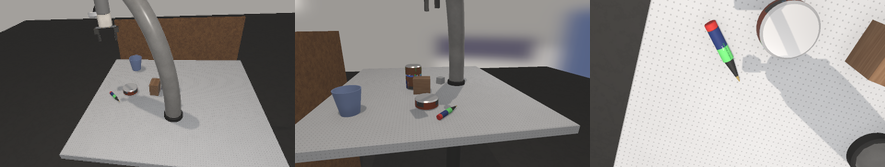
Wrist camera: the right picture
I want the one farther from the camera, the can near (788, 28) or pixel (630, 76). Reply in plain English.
Looks like pixel (630, 76).
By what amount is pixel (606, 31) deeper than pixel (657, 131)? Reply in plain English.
771 mm more distance.
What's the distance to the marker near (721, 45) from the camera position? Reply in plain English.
The camera is 404 mm from the marker near (721, 45).
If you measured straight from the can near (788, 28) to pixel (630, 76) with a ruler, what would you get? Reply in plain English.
approx 1173 mm
